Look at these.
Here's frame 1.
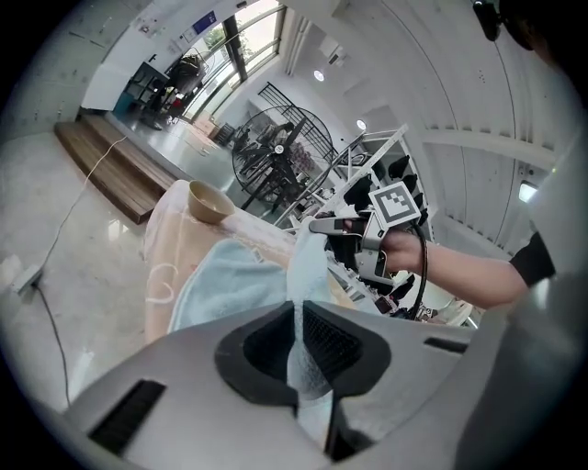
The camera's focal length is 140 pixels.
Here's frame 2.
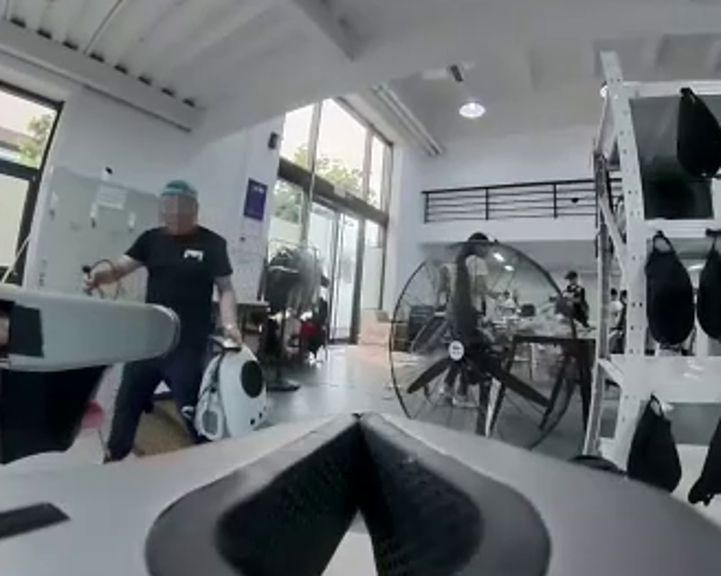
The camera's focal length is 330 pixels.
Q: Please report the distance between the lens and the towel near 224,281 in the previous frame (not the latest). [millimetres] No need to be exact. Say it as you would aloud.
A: One hundred eighty-one millimetres.
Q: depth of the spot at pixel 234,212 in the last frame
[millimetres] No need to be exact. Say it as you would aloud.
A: Three thousand three hundred ninety-four millimetres.
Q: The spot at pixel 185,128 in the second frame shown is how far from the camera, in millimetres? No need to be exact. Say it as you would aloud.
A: Two thousand seven hundred eighty-seven millimetres.
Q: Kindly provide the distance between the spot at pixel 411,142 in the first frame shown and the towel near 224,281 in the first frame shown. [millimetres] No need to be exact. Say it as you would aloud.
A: Two thousand five hundred eighty-eight millimetres.
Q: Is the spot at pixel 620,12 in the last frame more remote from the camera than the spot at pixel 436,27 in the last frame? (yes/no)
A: No.
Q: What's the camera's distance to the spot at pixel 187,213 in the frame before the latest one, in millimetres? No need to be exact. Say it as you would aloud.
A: Two hundred forty-three millimetres.
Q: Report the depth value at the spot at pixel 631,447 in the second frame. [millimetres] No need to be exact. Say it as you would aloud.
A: Six hundred fifty-one millimetres.
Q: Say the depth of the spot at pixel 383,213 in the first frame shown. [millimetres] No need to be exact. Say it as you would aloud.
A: One hundred ninety millimetres.
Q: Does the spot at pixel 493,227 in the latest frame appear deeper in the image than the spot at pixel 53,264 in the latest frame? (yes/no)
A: Yes.
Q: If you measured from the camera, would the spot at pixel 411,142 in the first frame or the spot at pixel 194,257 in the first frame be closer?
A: The spot at pixel 194,257 in the first frame.
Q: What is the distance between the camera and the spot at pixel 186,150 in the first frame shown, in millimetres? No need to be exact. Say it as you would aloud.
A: One thousand six hundred eighty-nine millimetres.
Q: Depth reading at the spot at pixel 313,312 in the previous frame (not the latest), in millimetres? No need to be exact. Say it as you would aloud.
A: Ninety millimetres.
